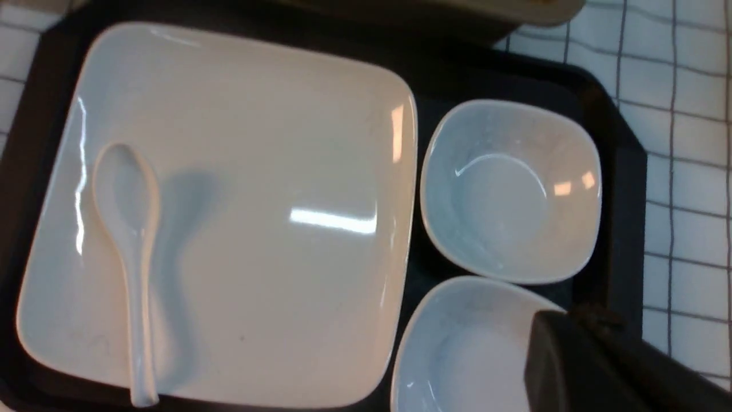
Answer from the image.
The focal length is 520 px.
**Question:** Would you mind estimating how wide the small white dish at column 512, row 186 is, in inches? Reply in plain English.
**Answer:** The small white dish at column 512, row 186 is roughly 5.1 in across.

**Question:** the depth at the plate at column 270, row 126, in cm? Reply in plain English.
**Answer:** The plate at column 270, row 126 is at a depth of 37.9 cm.

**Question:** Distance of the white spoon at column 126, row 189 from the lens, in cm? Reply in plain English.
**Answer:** The white spoon at column 126, row 189 sits 36.0 cm from the camera.

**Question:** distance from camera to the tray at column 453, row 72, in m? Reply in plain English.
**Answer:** The range from the camera to the tray at column 453, row 72 is 0.410 m.

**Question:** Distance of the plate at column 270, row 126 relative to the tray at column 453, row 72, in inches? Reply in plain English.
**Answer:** A string stretched from the tray at column 453, row 72 to the plate at column 270, row 126 would measure 5.9 in.

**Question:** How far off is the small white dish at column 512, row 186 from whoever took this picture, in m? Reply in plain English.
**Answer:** The depth of the small white dish at column 512, row 186 is 0.392 m.

